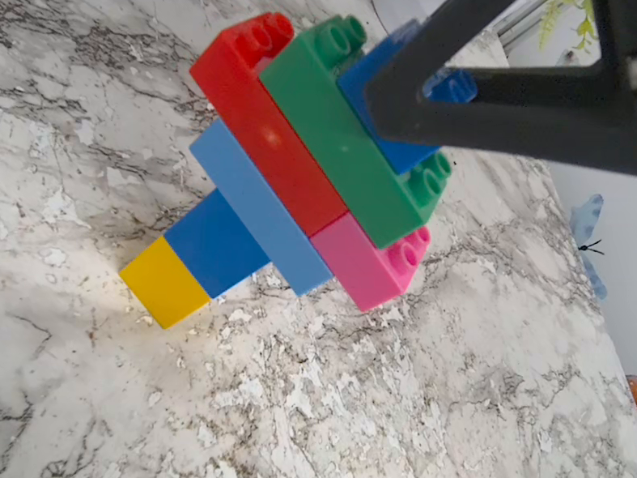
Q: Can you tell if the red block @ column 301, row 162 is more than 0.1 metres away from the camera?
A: yes
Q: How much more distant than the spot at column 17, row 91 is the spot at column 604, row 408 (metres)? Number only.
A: 0.325
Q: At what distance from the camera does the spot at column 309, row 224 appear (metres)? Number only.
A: 0.173
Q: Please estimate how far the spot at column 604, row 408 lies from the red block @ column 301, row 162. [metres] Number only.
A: 0.532
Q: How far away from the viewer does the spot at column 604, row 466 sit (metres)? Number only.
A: 0.514
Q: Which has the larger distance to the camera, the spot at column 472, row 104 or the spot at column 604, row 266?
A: spot at column 604, row 266
